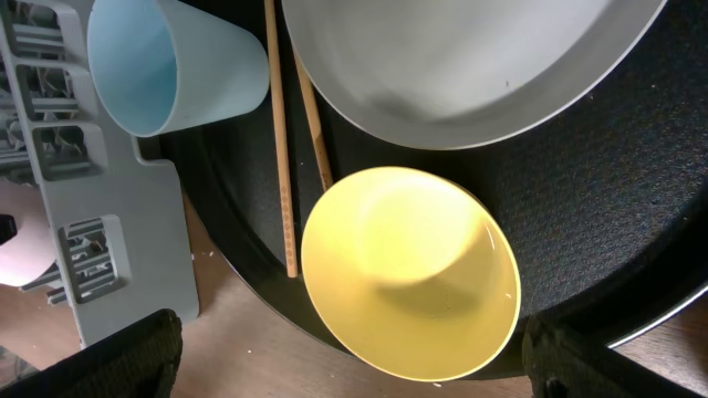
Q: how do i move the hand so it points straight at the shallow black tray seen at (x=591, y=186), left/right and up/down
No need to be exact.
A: Approximately 12 cm to the right and 0 cm up.
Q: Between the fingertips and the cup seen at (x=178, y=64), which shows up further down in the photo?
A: In the photo, the fingertips appear further down.
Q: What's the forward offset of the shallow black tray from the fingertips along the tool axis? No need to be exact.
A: About 9 cm.
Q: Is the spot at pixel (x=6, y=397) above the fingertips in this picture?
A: No.
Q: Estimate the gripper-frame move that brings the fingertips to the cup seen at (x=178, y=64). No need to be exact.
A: Head 8 cm to the left, 6 cm up and 11 cm forward.
